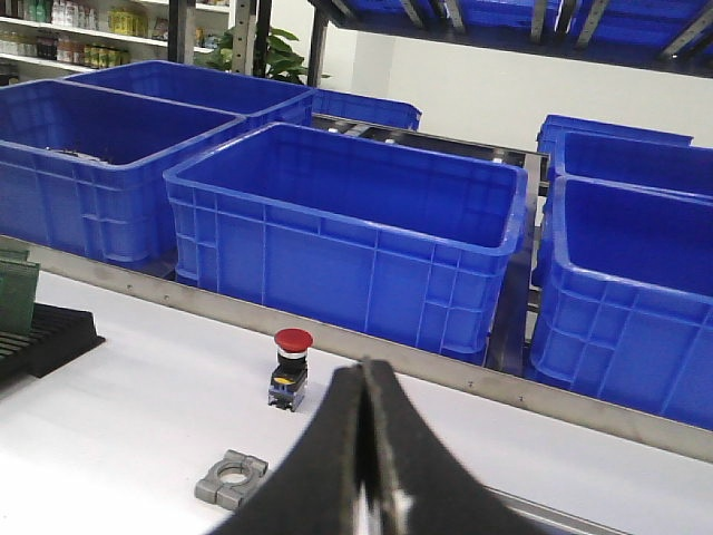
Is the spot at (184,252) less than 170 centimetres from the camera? Yep.
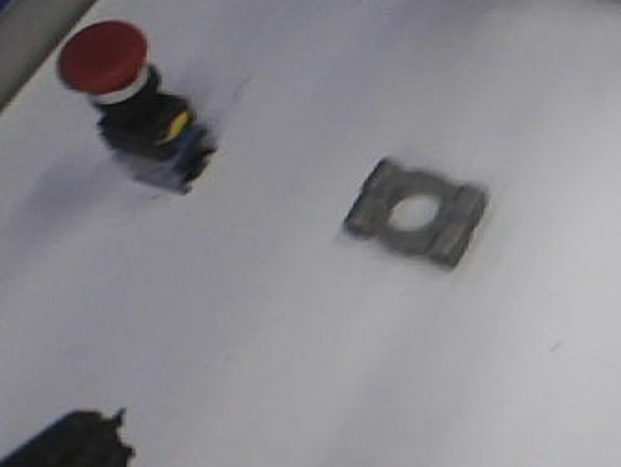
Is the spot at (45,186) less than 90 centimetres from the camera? Yep.
